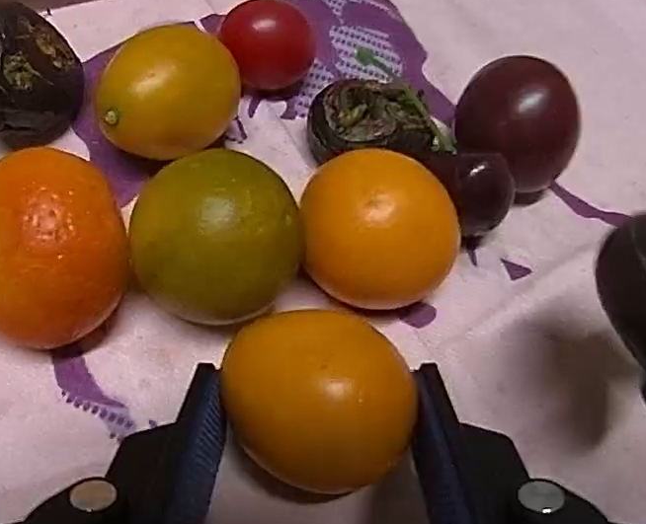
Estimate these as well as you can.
more distant: the point at [367, 475] or the point at [211, 44] ... The point at [211, 44]
depth at the point at [115, 98] ... 142 mm
estimated depth of the point at [248, 409] ... 107 mm
Distance (the point at [585, 319], the point at [211, 44]) ... 128 mm
estimated depth of the point at [581, 318] ... 161 mm
